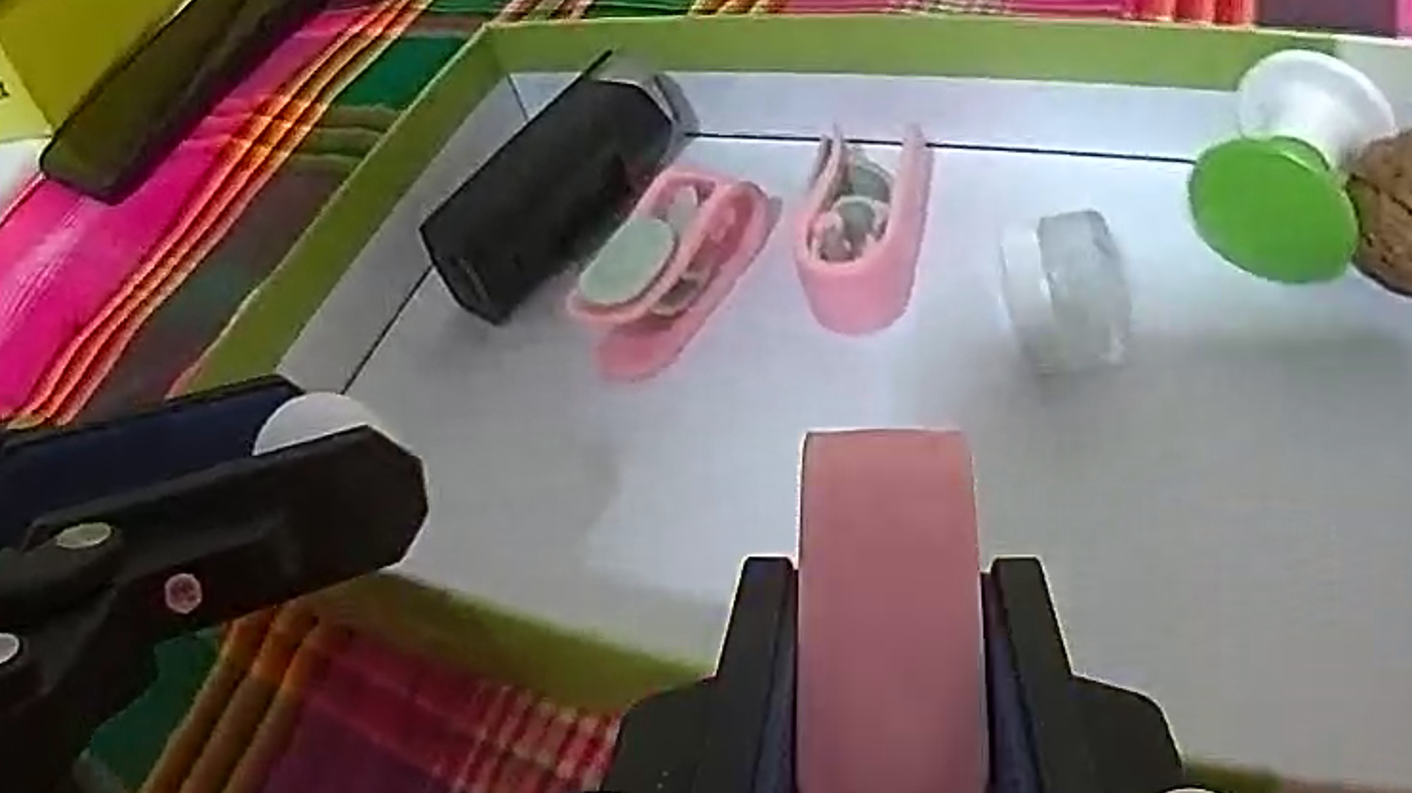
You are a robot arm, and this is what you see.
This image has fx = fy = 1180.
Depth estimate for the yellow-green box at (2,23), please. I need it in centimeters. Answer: approximately 36.4 centimeters
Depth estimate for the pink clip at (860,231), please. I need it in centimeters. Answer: approximately 23.8 centimeters
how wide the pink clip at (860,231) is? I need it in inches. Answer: approximately 1.0 inches
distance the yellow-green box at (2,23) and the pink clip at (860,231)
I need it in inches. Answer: approximately 15.0 inches
